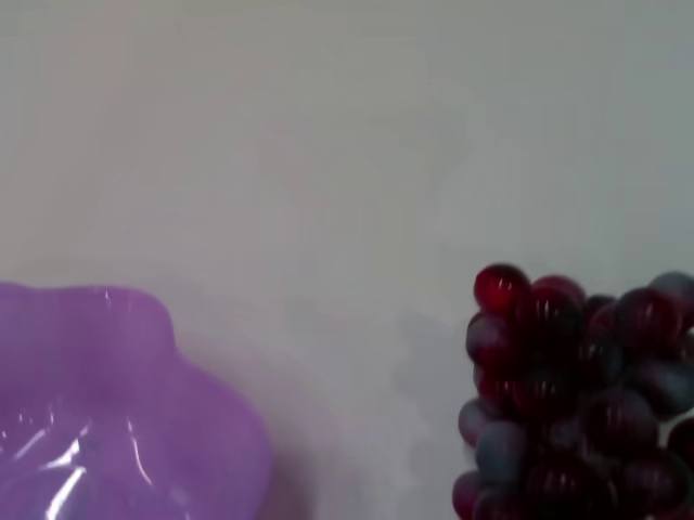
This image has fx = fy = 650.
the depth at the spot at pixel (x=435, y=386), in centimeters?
27.5 centimeters

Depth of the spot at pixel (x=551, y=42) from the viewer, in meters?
0.370 meters

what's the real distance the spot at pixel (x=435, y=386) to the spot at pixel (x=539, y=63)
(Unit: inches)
7.7 inches

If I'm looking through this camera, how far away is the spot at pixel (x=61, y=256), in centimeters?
35.2 centimeters

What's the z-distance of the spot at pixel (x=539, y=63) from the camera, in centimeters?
36.3 centimeters

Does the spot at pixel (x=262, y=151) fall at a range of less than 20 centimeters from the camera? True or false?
false

